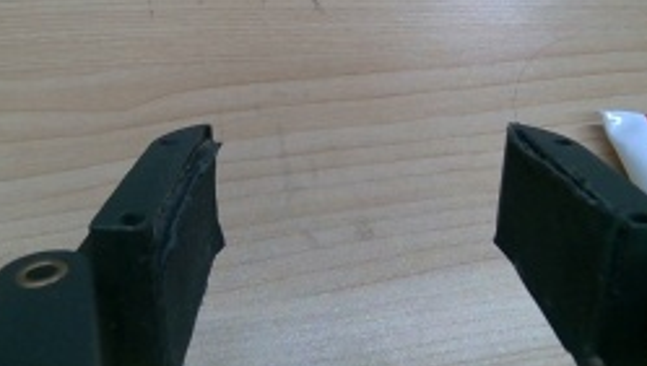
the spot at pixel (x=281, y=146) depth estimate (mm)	181
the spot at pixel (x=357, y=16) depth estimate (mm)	214
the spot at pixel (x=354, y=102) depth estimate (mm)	193
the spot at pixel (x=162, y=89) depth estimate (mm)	187
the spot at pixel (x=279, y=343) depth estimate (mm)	151
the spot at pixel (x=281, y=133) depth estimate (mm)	183
